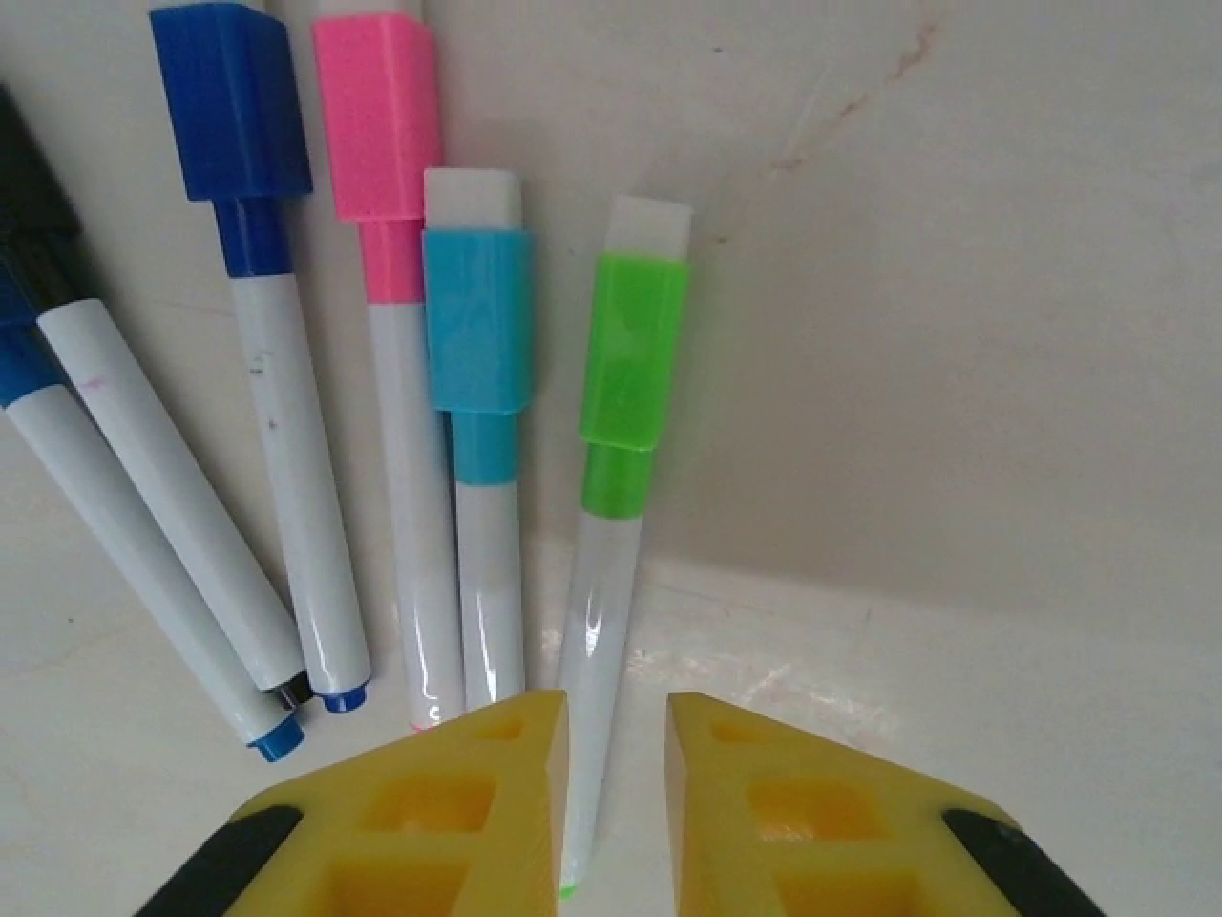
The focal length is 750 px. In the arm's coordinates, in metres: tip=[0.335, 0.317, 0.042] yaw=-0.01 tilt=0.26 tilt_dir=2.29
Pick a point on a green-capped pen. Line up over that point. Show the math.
Green-capped pen: at (596, 648)
Spot straight below the gripper: (645, 632)
Error right in the image: about -0.007 m
Error up in the image: about 0.000 m
Image right, in the arm's axes = (cos(yaw), sin(yaw)) = (cos(-0.01), sin(-0.01)) = (1.000, -0.010)
Image up, in the arm's axes = (-sin(yaw), cos(yaw)) = (0.010, 1.000)
Move = error right * image right + error up * image up = -0.007 * (1.000, -0.010) + 0.000 * (0.010, 1.000) = (-0.007, 0.000) m
Target = tip + move = (0.335, 0.317) + (-0.007, 0.000) = (0.328, 0.317) m
Length of the move = sqrt((-0.007)^2 + 0.000^2) = 0.007 m
Lined up already (within 0.02 m)? 0.007 < 0.02, so yes
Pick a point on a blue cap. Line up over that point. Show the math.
Blue cap: at (230, 96)
Spot straight below the gripper: (645, 632)
Error right in the image: about -0.053 m
Error up in the image: about 0.076 m
Image right, in the arm's axes = (cos(yaw), sin(yaw)) = (cos(-0.01), sin(-0.01)) = (1.000, -0.010)
Image up, in the arm's axes = (-sin(yaw), cos(yaw)) = (0.010, 1.000)
Move = error right * image right + error up * image up = -0.053 * (1.000, -0.010) + 0.076 * (0.010, 1.000) = (-0.052, 0.077) m
Target = tip + move = (0.335, 0.317) + (-0.052, 0.077) = (0.283, 0.394) m
Length of the move = sqrt((-0.052)^2 + 0.077^2) = 0.093 m
Lined up already (within 0.02 m)? 0.093 >= 0.02, so no
